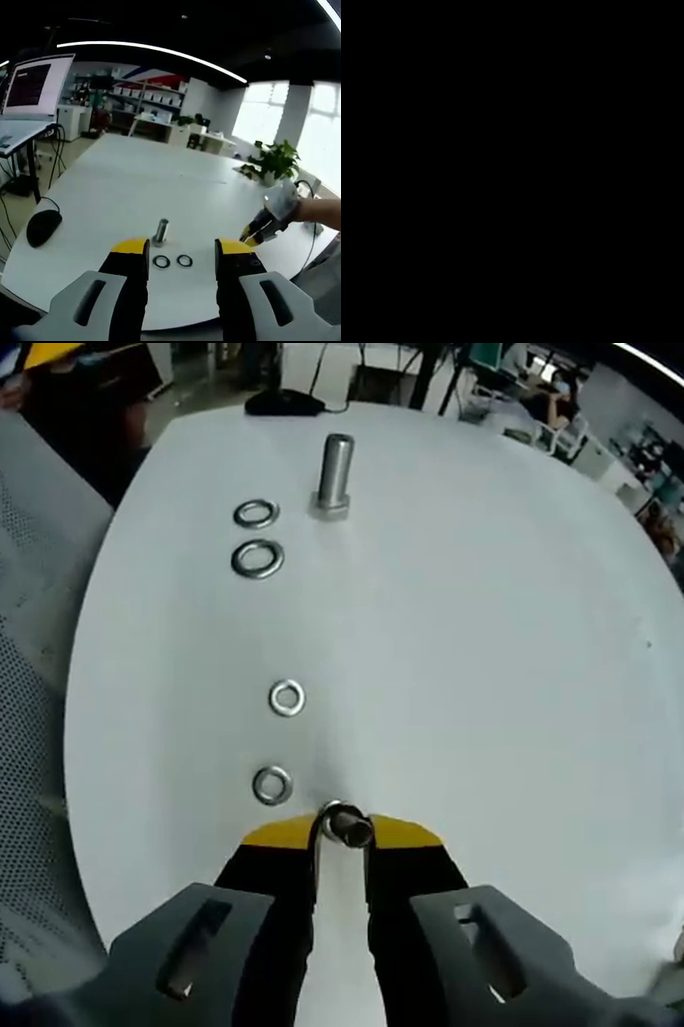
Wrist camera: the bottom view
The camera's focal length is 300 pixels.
Operator: Depth reading at the white table seen at (x=496, y=630)?
Robot: 18.9 cm.
Operator: If you measured straight from the white table seen at (x=496, y=630) to the threaded stud seen at (x=335, y=476) with a ruler, what would you get?
Robot: 15.4 cm.
Operator: Tell me which of the threaded stud seen at (x=335, y=476) and point (x=98, y=835) is more distant from the lens.
Robot: The threaded stud seen at (x=335, y=476).
Operator: How far apart, point to point, are point (x=98, y=835) and point (x=381, y=765)?
Robot: 16.5 cm.
Operator: Looking at this photo, would you say point (x=379, y=671) is nearer to the camera than point (x=241, y=516)? Return a boolean.
Robot: True
